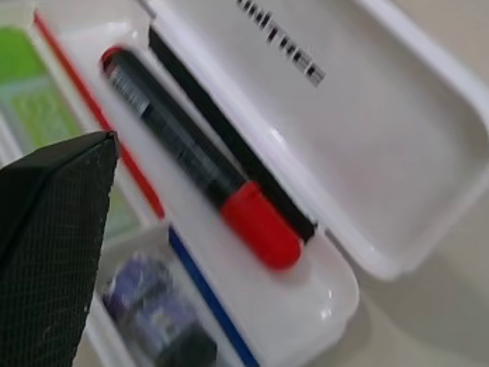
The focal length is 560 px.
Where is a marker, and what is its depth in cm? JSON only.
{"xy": [228, 189], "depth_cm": 23.7}
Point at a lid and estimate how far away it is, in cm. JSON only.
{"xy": [346, 151], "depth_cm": 23.5}
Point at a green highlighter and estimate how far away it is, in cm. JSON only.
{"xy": [31, 101], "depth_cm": 25.9}
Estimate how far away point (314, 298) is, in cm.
21.5
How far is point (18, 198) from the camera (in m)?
0.069
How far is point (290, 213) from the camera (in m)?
0.235
